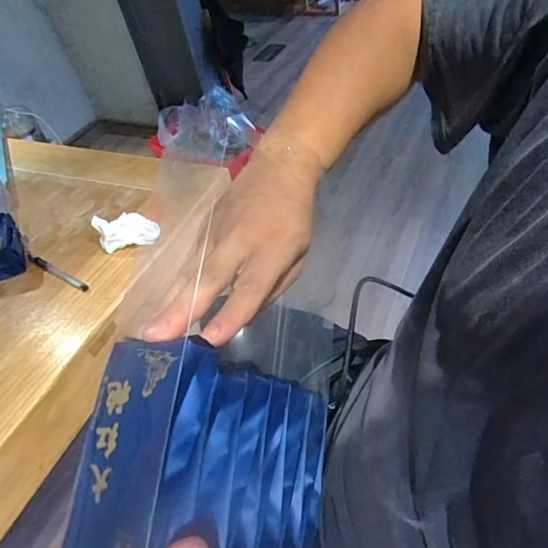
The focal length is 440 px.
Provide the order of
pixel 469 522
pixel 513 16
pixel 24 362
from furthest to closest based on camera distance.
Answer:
pixel 24 362 → pixel 513 16 → pixel 469 522

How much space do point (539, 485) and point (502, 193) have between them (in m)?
0.171

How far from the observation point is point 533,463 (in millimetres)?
188

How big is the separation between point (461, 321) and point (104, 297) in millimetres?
491

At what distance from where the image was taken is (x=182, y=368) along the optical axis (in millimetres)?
217

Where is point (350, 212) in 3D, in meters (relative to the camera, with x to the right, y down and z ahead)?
(0.336, -0.265, 1.856)

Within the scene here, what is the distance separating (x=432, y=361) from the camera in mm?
294

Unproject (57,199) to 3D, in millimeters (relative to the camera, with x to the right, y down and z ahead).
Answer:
(-369, -128, 807)

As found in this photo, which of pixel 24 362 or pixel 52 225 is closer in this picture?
pixel 24 362

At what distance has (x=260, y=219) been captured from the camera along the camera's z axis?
0.295 meters

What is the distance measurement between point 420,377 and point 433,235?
152.7 centimetres

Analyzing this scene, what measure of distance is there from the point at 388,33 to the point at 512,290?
26.1 centimetres

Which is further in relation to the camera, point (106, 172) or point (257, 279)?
point (106, 172)

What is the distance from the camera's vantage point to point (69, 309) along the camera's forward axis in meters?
0.604

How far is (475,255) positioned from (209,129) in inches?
87.74

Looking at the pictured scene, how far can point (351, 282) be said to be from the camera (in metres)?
1.578

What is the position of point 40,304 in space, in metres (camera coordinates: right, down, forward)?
(-0.307, 0.041, 0.620)

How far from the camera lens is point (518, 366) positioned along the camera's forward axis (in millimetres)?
212

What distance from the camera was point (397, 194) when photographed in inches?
76.64

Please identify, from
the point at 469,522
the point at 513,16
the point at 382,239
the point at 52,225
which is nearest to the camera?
the point at 469,522

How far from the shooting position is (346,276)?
5.201 feet

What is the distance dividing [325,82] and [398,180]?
1.743m

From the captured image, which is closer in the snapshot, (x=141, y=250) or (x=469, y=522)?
(x=469, y=522)
